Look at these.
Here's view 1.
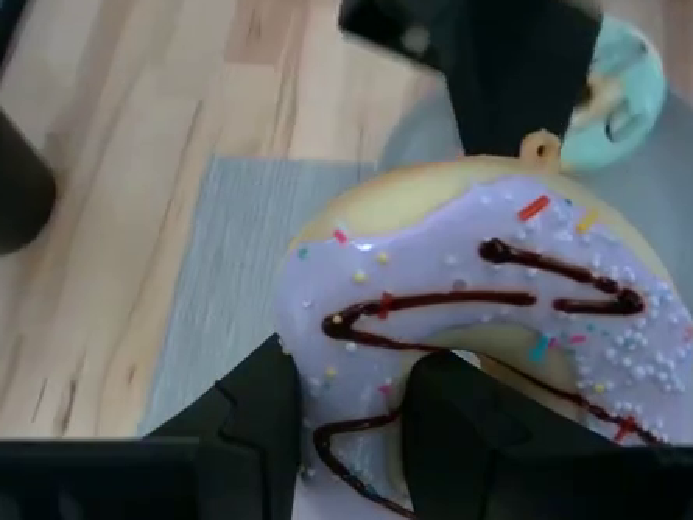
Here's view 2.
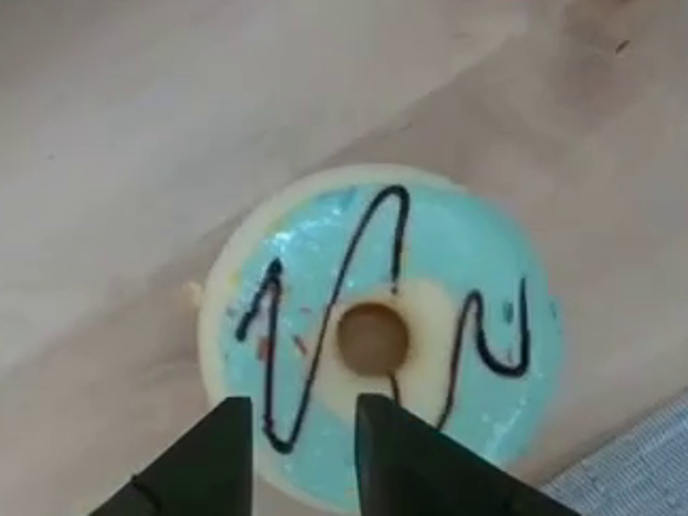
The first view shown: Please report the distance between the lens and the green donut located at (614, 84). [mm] 274 millimeters.
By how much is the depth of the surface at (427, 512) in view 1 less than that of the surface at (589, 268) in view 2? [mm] 105 millimeters.
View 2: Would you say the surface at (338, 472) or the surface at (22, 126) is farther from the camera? The surface at (22, 126).
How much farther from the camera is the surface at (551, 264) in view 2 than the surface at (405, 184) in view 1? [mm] 109 millimeters.
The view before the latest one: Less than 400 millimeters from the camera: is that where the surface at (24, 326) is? Yep.
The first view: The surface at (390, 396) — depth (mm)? 81 millimeters.
